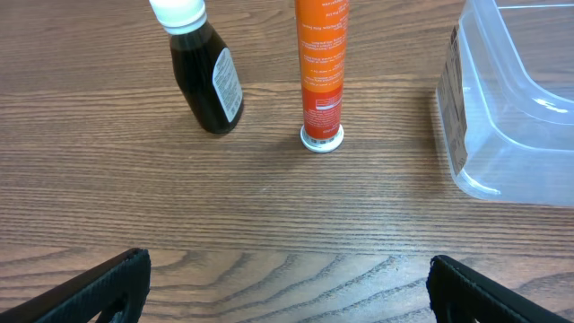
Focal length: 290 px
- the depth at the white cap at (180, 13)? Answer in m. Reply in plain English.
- In camera coordinates, the white cap at (180, 13) has a depth of 0.168 m.
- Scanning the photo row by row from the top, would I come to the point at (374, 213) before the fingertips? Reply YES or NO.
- YES.
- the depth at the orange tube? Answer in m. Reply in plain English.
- In camera coordinates, the orange tube has a depth of 0.137 m.
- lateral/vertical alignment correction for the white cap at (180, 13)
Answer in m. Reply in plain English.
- The lateral and vertical move bringing the gripper in line with the white cap at (180, 13) is 0.062 m left and 0.076 m up.
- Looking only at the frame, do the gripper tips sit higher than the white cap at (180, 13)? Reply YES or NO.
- NO.
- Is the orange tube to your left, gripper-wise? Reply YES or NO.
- NO
